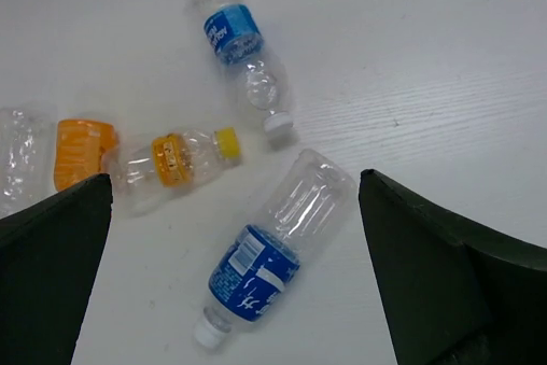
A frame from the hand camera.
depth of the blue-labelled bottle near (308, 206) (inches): 15.4
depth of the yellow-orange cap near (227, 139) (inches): 17.6
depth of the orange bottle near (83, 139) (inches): 18.4
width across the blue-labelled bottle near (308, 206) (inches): 2.4
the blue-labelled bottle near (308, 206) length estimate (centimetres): 20.8
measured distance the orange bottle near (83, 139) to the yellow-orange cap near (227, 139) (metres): 0.162
